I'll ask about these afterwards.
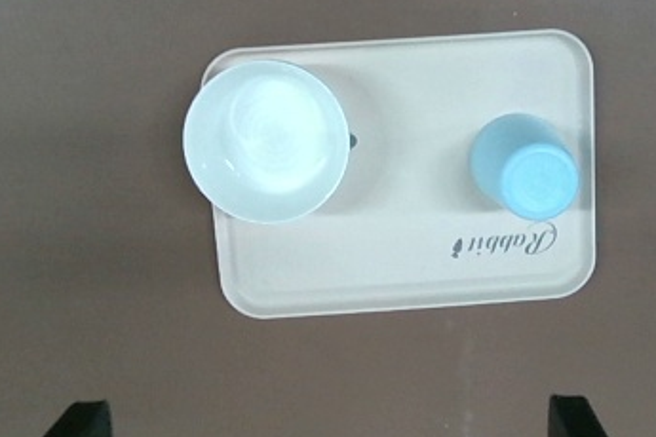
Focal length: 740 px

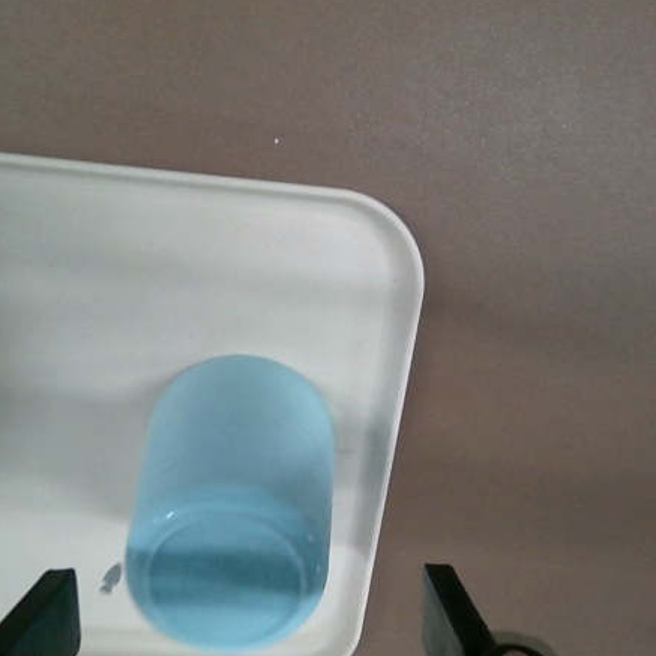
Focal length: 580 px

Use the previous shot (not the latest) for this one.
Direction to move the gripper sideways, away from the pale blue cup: left.
